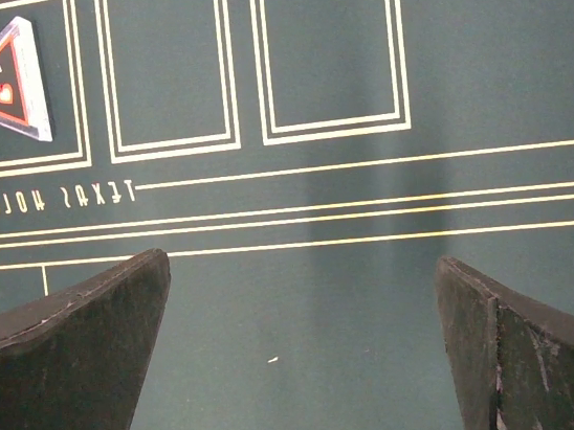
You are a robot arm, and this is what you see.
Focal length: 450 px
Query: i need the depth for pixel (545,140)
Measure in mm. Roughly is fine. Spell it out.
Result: Two hundred twelve millimetres
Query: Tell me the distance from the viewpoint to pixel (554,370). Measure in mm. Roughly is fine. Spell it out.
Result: Seventy millimetres
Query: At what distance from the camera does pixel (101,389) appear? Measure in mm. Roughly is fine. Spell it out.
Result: One hundred eight millimetres
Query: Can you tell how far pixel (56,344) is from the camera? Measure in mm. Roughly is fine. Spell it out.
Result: Ninety millimetres
